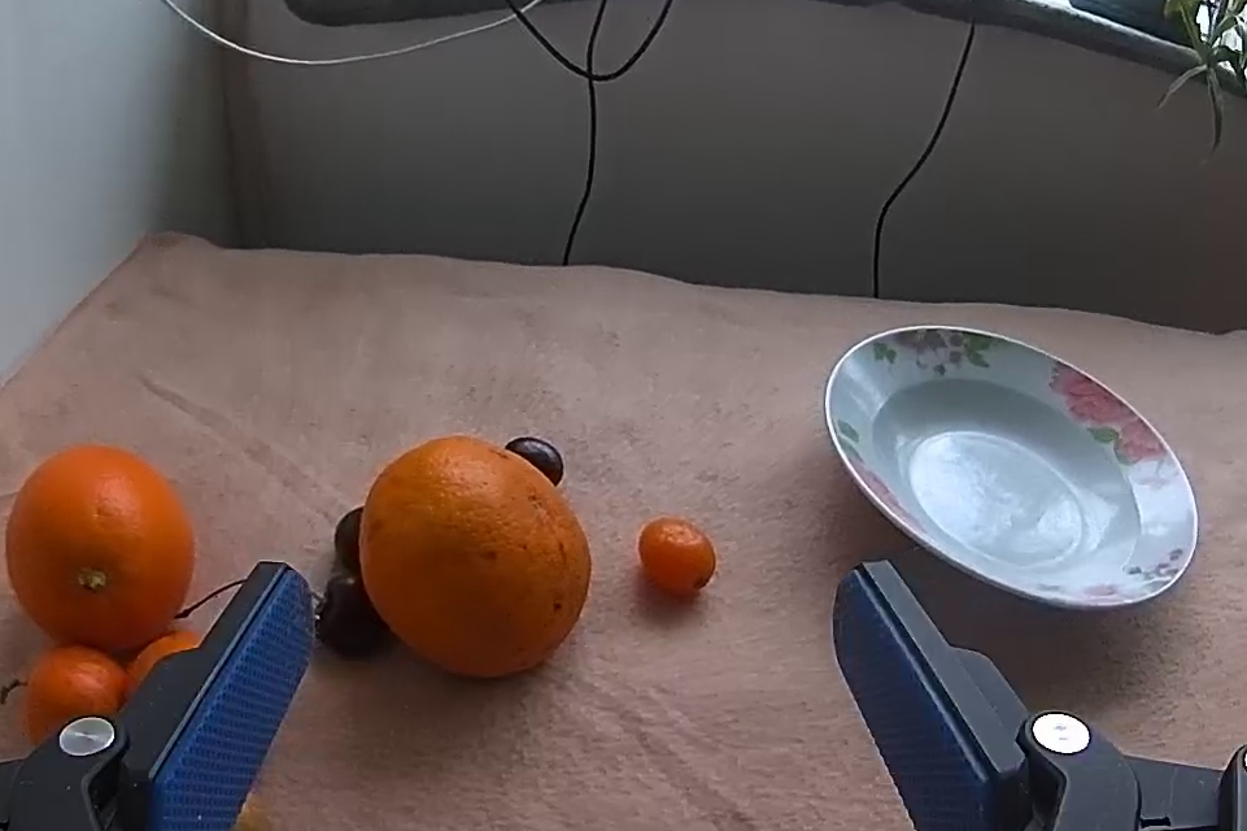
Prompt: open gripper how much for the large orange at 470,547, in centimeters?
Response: 7.1 cm wide.

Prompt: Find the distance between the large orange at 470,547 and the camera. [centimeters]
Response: Somewhere near 20.8 cm.

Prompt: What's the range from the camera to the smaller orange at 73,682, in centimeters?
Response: Its depth is about 17.5 cm.

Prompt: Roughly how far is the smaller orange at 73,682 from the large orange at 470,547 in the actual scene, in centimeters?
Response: Somewhere around 12.1 cm.

